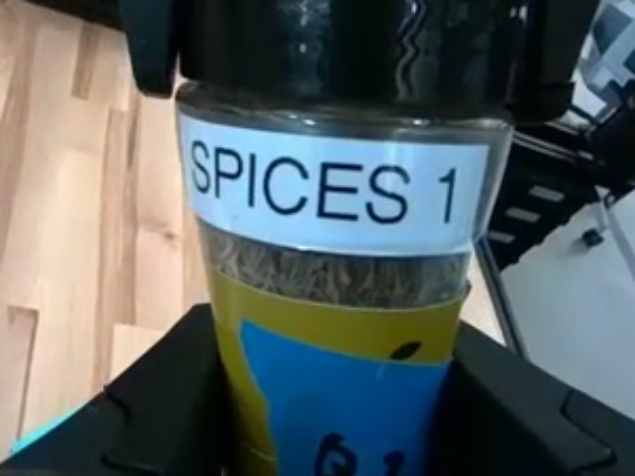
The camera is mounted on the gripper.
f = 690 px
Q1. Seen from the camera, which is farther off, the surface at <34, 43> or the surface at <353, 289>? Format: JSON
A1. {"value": "surface at <34, 43>"}

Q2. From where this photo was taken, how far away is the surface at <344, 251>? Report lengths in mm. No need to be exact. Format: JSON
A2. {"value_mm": 73}

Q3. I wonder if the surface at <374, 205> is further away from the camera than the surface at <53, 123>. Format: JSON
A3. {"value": false}

